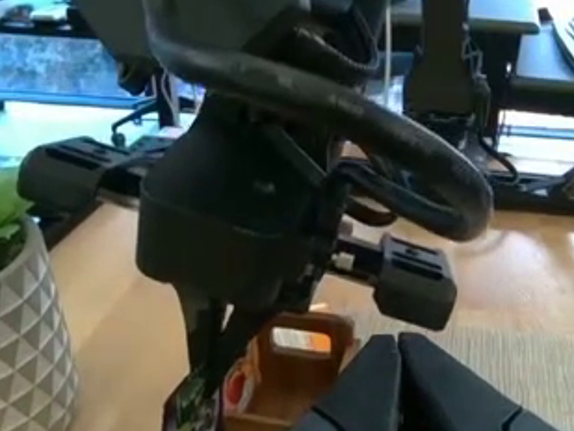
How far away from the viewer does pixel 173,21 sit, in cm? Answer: 15.4 cm, roughly.
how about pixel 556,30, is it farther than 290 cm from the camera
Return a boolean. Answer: false
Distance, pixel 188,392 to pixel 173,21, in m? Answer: ~0.165 m
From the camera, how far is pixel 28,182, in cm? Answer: The camera is 24.9 cm from pixel 28,182.
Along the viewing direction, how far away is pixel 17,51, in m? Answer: 3.627 m or so.
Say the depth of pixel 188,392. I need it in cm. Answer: Its depth is about 26.1 cm.
